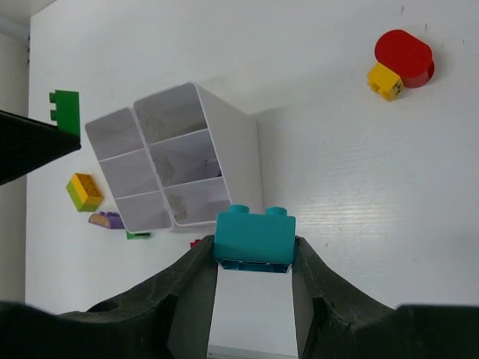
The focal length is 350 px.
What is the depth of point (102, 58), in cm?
65.9
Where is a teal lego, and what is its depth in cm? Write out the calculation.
Location: (253, 242)
Edges: (214, 236), (294, 241)
Apparent size = sqrt((294 - 214)**2 + (241 - 236)**2) = 80 px
Physical size ~ 3.1 cm
Depth = focal length * physical size / apparent size = 350 * 3.1 / 80 = 13.6 cm
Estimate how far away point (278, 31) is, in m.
0.467
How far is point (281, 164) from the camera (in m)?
0.451
